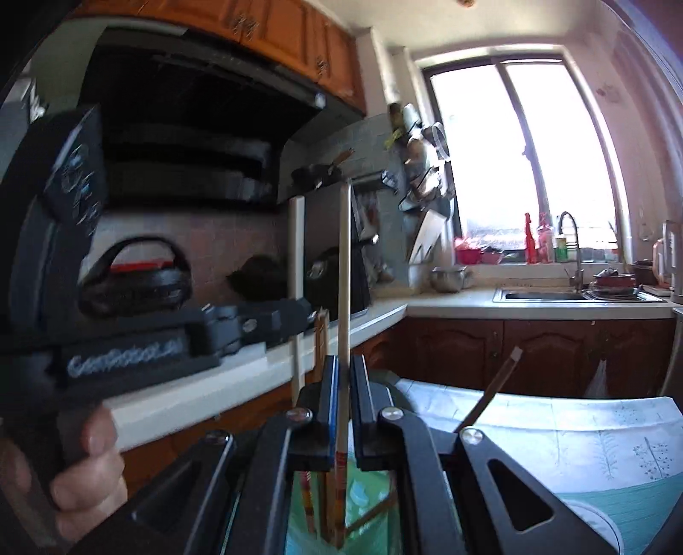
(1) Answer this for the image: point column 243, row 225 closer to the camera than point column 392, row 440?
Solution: no
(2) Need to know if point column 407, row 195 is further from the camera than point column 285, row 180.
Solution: no
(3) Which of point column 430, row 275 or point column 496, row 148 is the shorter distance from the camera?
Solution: Of point column 430, row 275 and point column 496, row 148, the one in front from the camera's view is point column 430, row 275.
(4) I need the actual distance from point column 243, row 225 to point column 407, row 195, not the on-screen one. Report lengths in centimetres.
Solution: Going straight from point column 243, row 225 to point column 407, row 195 covers 66.1 centimetres.
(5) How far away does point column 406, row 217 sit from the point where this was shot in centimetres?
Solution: In camera coordinates, point column 406, row 217 has a depth of 99.8 centimetres.
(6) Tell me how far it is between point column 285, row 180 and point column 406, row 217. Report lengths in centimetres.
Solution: Taking depth into account, point column 285, row 180 and point column 406, row 217 are 61.0 centimetres apart.
